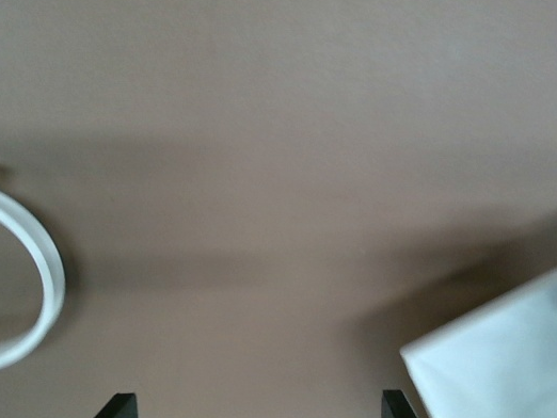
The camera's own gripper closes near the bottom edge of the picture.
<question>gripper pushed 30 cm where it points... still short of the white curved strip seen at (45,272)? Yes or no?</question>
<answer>No</answer>
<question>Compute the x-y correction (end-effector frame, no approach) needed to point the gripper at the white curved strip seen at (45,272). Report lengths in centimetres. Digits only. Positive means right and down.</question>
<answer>(-18.0, -2.7)</answer>
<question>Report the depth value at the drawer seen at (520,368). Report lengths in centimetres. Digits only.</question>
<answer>37.9</answer>
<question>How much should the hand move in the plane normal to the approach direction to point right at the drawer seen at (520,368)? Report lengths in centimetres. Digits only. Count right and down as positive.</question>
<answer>(+22.4, +7.1)</answer>
